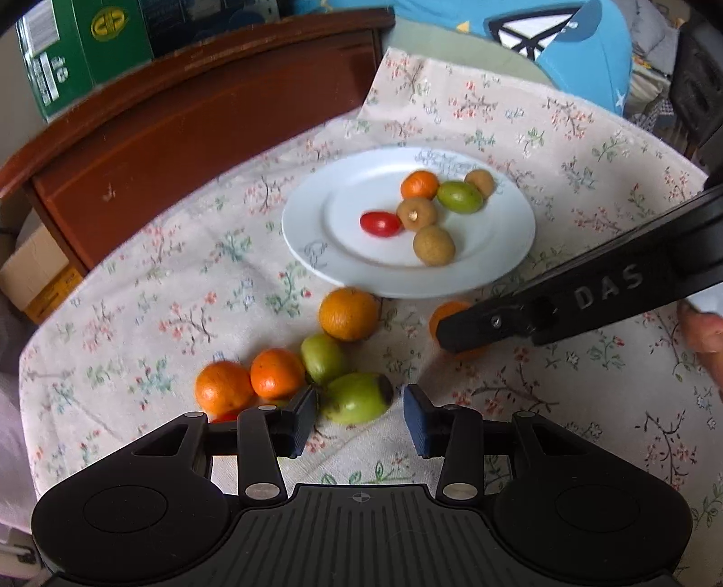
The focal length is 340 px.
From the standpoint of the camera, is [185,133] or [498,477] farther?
[185,133]

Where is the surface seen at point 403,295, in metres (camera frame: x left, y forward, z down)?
(-0.024, 0.199, -0.010)

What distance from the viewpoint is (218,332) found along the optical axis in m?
0.215

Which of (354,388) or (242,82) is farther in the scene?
(242,82)

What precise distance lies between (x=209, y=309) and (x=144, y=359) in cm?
6.3

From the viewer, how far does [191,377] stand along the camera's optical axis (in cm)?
19.7

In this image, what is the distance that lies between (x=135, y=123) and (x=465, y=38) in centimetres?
36.3

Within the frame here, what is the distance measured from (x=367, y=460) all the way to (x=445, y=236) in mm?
145

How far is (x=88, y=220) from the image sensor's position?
238mm

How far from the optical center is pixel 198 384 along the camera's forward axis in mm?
163

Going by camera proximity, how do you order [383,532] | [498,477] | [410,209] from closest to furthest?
[383,532], [498,477], [410,209]

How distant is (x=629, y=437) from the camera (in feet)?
0.443

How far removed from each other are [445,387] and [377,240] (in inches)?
4.86

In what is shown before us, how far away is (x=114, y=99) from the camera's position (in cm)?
18.4

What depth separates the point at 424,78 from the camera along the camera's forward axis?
0.356 m

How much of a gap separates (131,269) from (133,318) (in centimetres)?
6.8

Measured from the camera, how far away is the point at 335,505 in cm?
5.5

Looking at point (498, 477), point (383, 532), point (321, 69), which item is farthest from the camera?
point (321, 69)

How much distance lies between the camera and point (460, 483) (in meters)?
0.063

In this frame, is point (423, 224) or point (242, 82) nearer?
point (423, 224)

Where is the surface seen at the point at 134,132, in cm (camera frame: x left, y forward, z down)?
(21.2, 22.7, -16.7)

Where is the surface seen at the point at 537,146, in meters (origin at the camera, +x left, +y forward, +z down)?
(-0.195, 0.309, -0.186)

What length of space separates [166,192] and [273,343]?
22.3 centimetres
